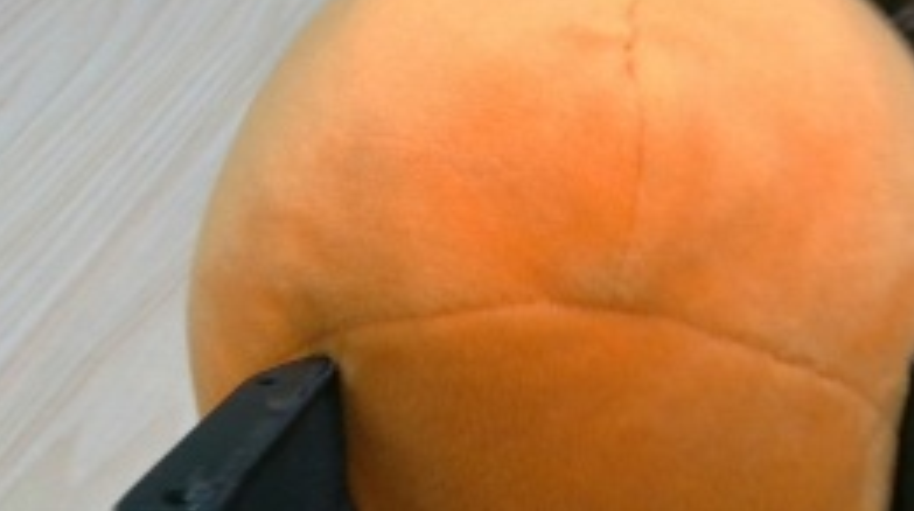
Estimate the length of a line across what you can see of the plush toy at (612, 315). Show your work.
True span: about 8.6 cm
Edges: (199, 252), (909, 361)
Span in the image = sqrt((909 - 199)^2 + (361 - 252)^2) = 718 px
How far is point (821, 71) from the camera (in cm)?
8.7
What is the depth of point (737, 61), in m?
0.084
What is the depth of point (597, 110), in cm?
8.1
